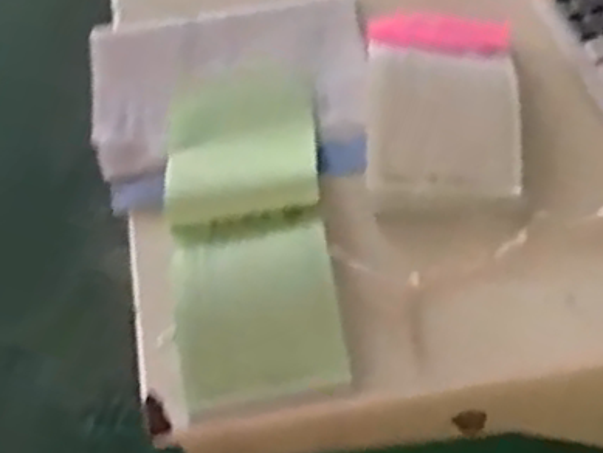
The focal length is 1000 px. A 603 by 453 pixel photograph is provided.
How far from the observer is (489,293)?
0.661 m

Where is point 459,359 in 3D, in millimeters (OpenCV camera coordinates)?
(103, 86, 650)

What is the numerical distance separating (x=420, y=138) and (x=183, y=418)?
24.7 centimetres

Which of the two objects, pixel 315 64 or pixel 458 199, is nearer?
pixel 458 199

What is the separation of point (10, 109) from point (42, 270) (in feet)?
1.152

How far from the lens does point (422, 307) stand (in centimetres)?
66.0

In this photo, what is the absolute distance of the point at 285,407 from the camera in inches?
24.87

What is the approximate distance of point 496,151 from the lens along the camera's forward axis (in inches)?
27.14

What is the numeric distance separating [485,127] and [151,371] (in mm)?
282

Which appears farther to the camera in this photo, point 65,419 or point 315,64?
point 65,419

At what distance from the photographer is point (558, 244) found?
2.182 ft

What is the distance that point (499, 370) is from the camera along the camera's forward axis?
649 millimetres

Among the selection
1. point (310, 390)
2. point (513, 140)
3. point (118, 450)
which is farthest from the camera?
point (118, 450)

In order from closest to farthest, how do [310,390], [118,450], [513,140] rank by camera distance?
[310,390] → [513,140] → [118,450]

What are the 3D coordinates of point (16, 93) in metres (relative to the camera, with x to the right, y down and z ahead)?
(-0.518, -0.242, 1.822)

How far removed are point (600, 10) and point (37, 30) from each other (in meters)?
1.403

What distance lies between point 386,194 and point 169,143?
0.166 metres

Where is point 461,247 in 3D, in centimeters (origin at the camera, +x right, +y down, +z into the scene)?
(10.8, 1.4, 67.1)

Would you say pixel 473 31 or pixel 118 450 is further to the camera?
pixel 118 450

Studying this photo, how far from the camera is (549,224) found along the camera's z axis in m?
0.669

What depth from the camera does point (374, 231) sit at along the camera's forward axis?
26.59 inches

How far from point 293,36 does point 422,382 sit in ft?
0.951

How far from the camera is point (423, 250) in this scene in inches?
26.41
